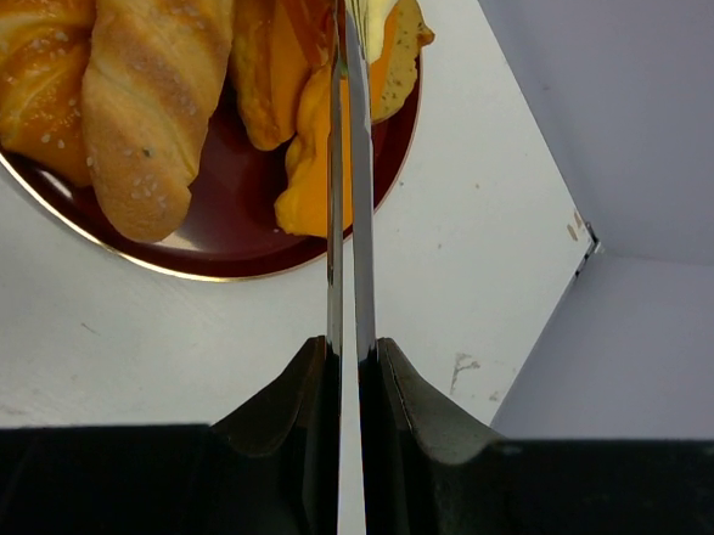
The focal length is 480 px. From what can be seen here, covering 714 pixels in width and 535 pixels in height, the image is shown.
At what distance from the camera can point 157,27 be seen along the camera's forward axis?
21.6 centimetres

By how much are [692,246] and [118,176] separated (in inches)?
23.72

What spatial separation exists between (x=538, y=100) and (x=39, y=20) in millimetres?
462

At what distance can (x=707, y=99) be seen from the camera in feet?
1.358

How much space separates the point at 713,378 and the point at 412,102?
40.9 centimetres

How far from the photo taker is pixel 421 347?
0.452m

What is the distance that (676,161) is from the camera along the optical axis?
48.0 cm

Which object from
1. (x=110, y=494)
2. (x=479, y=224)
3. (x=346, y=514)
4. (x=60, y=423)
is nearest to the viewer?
(x=110, y=494)

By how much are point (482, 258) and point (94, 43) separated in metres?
0.382

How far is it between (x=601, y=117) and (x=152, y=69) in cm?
45.1

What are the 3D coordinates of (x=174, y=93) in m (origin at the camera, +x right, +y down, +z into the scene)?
(-0.086, -0.083, 0.225)

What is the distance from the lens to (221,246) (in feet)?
1.045

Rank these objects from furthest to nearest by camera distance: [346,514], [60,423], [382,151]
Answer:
[346,514] > [382,151] > [60,423]

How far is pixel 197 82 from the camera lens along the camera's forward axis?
0.232 metres

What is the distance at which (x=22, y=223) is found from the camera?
25.7 centimetres

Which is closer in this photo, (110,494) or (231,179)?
(110,494)

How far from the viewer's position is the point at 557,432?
0.527 meters

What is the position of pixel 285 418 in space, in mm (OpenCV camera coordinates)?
(-13, 27, 85)

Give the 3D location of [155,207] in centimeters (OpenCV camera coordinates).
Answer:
(-9.9, -2.9, 23.3)

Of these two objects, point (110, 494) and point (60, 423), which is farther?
point (60, 423)

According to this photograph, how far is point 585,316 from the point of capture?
60.5cm

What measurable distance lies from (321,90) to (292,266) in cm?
11.6

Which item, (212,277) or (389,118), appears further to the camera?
(389,118)
